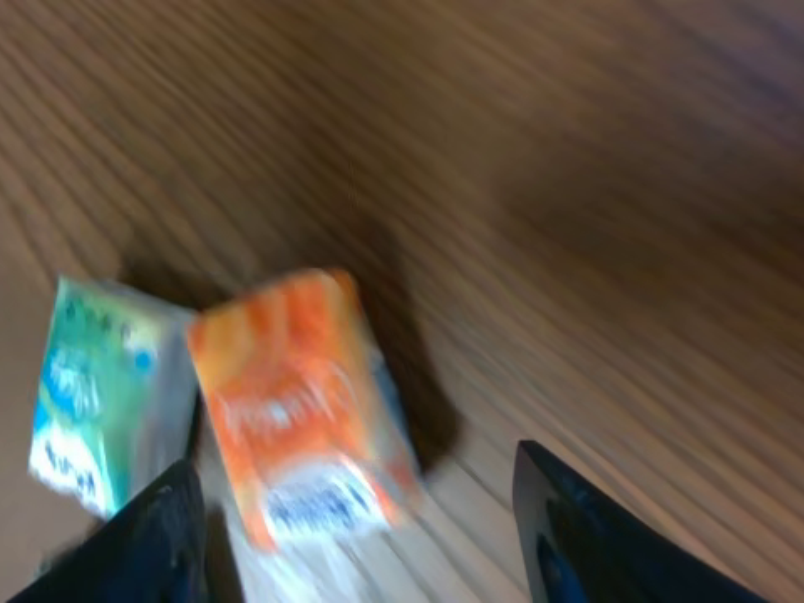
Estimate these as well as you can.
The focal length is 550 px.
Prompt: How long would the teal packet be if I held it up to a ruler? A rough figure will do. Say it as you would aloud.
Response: seventy-eight millimetres

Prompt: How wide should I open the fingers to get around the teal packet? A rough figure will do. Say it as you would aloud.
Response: fifty-three millimetres

